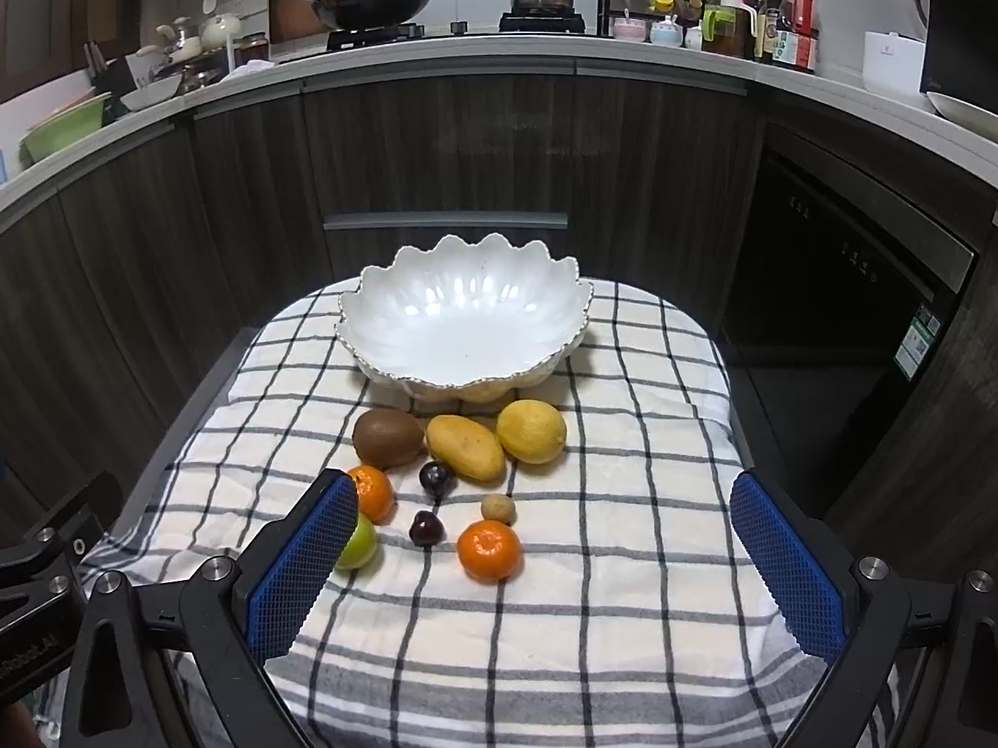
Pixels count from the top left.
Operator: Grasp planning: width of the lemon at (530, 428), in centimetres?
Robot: About 5.9 cm
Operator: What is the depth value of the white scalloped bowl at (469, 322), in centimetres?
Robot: About 55.7 cm
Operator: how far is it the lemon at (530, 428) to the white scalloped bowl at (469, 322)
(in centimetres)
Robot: About 22.6 cm
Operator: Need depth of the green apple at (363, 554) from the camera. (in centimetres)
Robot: About 28.3 cm
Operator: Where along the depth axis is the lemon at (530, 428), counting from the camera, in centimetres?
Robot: About 36.9 cm
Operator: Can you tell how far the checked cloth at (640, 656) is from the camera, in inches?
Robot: About 9.9 in
